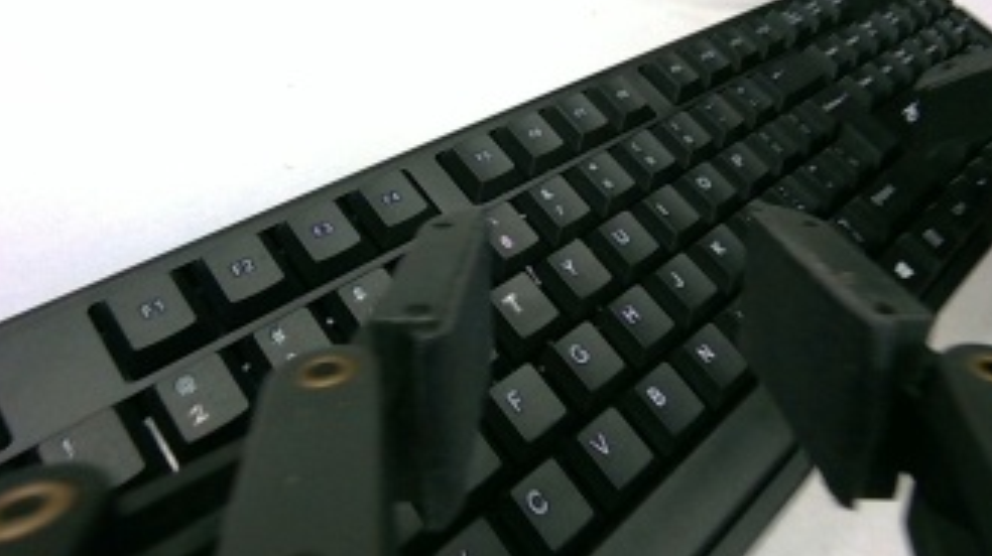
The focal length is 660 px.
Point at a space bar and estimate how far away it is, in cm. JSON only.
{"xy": [660, 539], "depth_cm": 13.7}
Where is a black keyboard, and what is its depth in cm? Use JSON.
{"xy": [639, 466], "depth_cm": 14.3}
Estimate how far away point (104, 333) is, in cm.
13.2
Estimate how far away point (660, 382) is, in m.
0.156
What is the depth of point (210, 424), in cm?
12.2
